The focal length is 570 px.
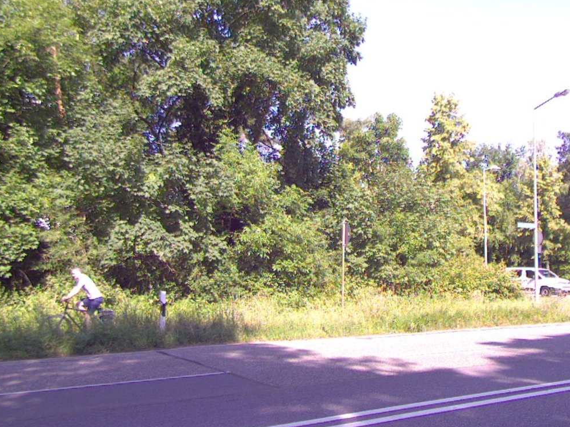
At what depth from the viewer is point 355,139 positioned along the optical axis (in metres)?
36.3

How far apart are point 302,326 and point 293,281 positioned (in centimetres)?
600

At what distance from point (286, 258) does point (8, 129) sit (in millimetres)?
9397

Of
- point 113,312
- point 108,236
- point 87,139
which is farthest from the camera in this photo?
point 108,236

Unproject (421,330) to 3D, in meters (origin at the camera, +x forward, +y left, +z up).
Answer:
(12.97, -3.16, -2.62)

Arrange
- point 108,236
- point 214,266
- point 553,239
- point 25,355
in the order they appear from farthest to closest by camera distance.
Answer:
point 553,239
point 214,266
point 108,236
point 25,355

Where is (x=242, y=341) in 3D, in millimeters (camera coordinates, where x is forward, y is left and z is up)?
(10980, 830, -2409)

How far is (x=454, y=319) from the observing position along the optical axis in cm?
1484

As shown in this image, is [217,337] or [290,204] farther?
[290,204]

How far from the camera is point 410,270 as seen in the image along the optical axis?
2081 centimetres

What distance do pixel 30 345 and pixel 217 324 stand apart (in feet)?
11.9

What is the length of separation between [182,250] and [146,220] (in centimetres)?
180

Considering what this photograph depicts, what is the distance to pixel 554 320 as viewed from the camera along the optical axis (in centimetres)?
1515

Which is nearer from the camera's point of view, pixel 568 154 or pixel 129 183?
pixel 129 183

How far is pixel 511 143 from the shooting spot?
217ft

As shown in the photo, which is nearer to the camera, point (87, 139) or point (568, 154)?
point (87, 139)

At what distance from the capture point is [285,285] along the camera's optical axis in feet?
60.2

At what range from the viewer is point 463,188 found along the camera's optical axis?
37.9 meters

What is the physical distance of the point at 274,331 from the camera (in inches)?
477

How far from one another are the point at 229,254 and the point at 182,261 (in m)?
1.51

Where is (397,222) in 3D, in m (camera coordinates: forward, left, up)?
(21.34, -4.23, -0.36)

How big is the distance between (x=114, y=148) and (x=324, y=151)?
11.8 meters

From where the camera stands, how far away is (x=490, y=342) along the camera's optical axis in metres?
10.5
